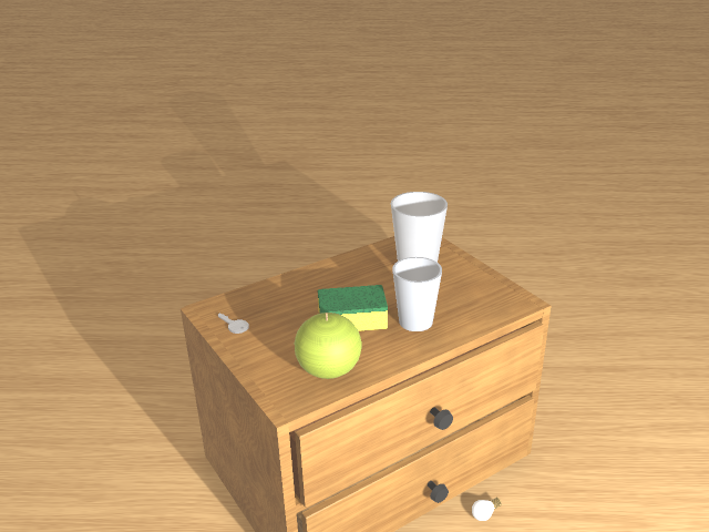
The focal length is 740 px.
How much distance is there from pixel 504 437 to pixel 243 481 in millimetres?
391

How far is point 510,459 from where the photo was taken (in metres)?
1.146

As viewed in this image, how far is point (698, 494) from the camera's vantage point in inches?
43.82

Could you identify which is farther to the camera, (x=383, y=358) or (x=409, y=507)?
(x=409, y=507)

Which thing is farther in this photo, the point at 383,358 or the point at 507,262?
the point at 507,262

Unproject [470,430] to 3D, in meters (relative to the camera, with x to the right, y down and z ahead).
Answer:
(0.166, 0.236, 1.054)

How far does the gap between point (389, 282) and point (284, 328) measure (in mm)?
188

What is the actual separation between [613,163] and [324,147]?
2.924 ft

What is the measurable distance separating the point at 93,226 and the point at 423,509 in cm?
122.9

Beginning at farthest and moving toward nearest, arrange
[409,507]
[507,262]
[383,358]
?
[507,262] > [409,507] > [383,358]

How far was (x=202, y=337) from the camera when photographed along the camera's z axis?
1.008 m

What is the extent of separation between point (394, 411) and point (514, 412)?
248 millimetres

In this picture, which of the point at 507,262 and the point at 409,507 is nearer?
the point at 409,507

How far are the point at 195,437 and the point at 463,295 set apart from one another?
52.0 cm

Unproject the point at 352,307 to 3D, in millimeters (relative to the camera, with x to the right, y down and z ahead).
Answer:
(-2, 56, 992)

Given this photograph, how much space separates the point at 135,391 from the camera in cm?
135.4

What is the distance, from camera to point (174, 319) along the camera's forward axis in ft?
5.079

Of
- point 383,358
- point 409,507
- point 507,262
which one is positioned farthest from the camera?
point 507,262

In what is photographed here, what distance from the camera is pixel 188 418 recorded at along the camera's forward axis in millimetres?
1290

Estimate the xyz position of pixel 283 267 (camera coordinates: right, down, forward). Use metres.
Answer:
(-0.165, 0.004, 1.720)

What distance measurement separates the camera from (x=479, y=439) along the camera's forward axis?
1072mm

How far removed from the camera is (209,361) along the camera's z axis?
101.1cm

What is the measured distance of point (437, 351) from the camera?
963 mm
